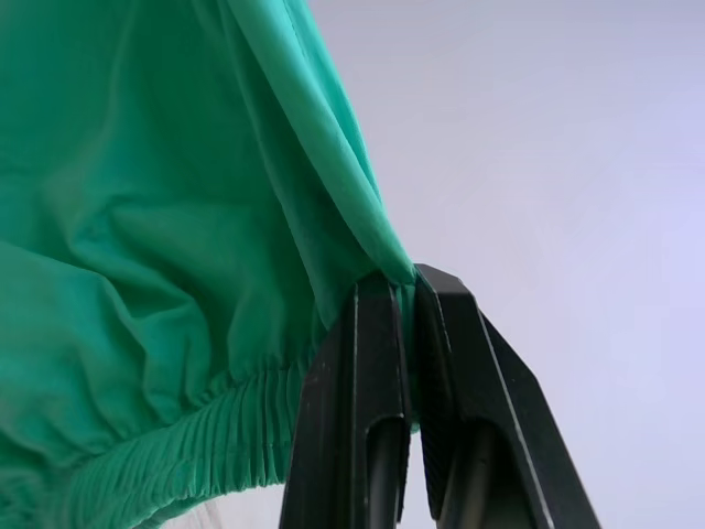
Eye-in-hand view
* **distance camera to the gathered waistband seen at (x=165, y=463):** 103 mm
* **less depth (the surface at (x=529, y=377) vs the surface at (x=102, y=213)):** the surface at (x=529, y=377)
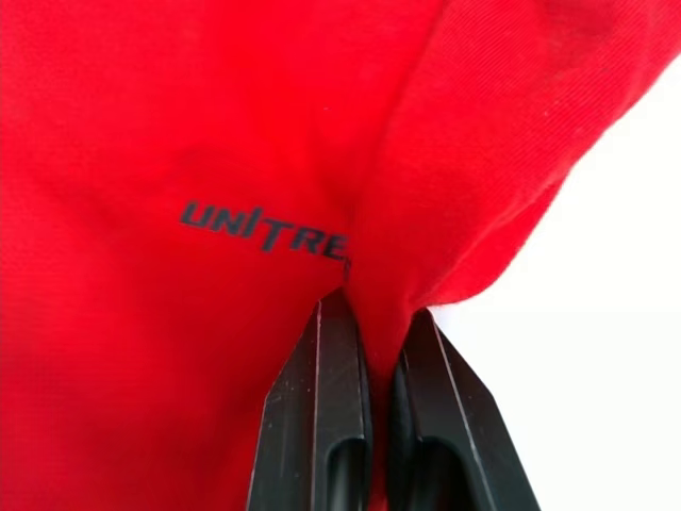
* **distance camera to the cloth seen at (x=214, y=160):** 103 mm
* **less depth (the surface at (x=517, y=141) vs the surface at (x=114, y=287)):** the surface at (x=517, y=141)
